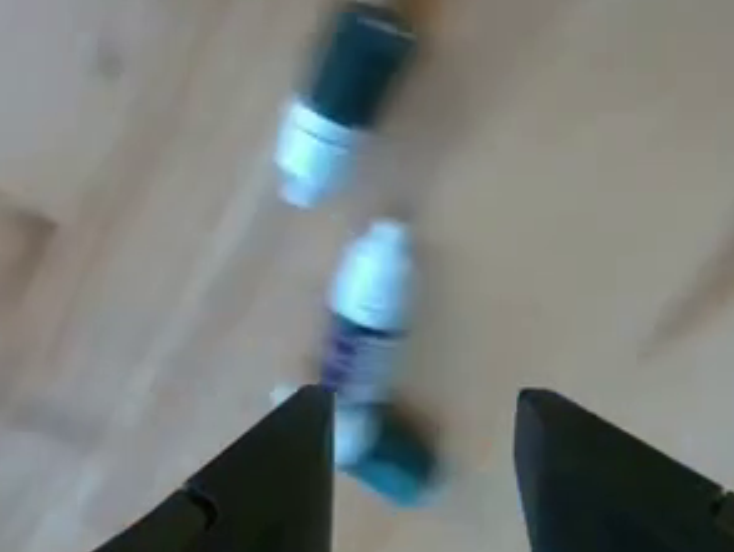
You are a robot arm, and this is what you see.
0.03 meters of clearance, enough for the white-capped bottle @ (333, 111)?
Yes
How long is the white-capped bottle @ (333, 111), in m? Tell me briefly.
The object referred to as the white-capped bottle @ (333, 111) is roughly 0.050 meters long.
